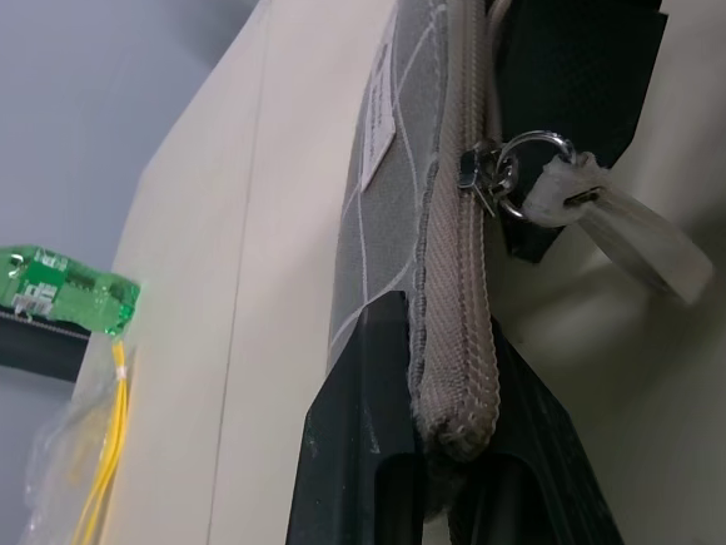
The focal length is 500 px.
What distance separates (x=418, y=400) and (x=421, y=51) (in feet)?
0.254

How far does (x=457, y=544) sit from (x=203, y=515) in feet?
0.730

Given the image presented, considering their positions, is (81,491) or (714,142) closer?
(714,142)

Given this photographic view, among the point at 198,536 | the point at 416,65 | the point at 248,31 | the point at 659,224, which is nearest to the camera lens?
the point at 659,224

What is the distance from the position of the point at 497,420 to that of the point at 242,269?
28.8 cm

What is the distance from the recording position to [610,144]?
3.58 inches

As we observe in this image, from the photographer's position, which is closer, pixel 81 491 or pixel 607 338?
pixel 607 338

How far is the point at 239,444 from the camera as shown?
0.248 metres

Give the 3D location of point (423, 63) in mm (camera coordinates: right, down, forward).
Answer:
(13, -44, 103)

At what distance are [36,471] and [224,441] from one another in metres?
0.342

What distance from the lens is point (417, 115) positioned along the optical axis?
0.104 m

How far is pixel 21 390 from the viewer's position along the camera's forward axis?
86.8cm

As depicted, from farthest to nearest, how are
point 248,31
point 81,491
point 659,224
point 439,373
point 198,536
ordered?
point 248,31 > point 81,491 > point 198,536 > point 659,224 > point 439,373

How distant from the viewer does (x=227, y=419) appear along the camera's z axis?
0.268 m

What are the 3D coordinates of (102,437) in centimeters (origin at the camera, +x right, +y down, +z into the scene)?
(-21.4, 13.6, 40.8)

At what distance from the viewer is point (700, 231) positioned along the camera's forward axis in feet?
0.355

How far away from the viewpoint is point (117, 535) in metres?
0.328

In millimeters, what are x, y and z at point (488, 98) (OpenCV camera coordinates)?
(22, -31, 87)

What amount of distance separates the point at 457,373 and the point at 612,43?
66 mm

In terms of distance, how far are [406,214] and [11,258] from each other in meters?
0.474

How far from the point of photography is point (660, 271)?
9.6cm

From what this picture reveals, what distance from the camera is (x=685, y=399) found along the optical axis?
0.098 meters

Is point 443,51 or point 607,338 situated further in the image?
point 607,338
